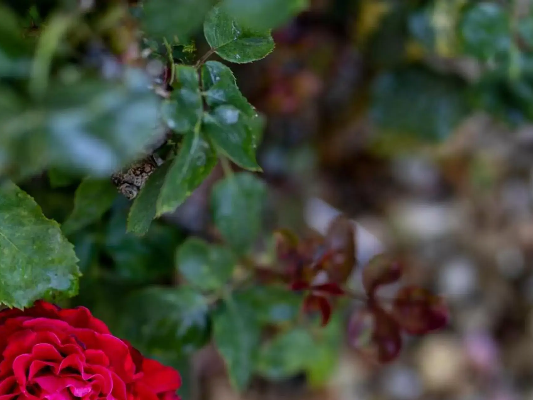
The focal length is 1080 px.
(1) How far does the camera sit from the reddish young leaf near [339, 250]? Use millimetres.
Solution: 354 mm
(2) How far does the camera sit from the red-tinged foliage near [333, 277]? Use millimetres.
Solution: 352 mm
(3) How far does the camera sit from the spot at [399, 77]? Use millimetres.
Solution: 474 mm
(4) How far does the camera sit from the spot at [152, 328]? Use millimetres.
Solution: 356 mm
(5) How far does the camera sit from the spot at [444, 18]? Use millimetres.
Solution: 426 mm
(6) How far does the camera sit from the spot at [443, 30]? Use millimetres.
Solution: 428 mm
